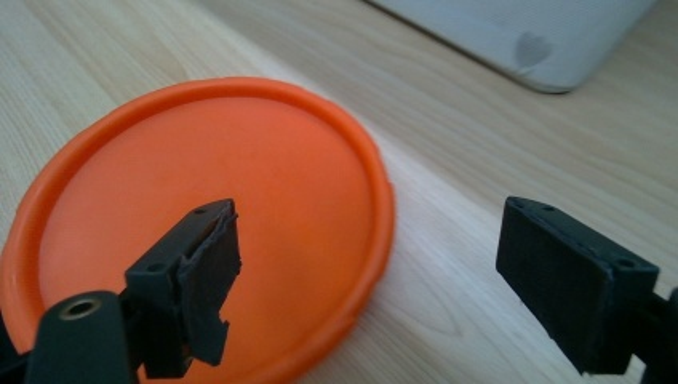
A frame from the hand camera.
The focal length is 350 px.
**Question:** I want to know how far the spot at 520,156 is from the camera. A rough figure will do.
**Answer:** Looks like 177 millimetres.

**Question:** What's the range from the camera to the orange plate at 264,184? A rough figure will do.
**Answer:** Estimated at 167 millimetres.

**Question:** What depth would a depth sensor at the camera report for the spot at 616,196? A rough figure will do.
**Answer:** Around 164 millimetres.

**Question:** Find the distance between the spot at 648,160 and the camera. A rough figure will do.
**Answer:** 175 millimetres or so.

**Question:** distance from the orange plate at 264,184 to the spot at 55,237? A rough figure will do.
**Answer:** About 95 millimetres.

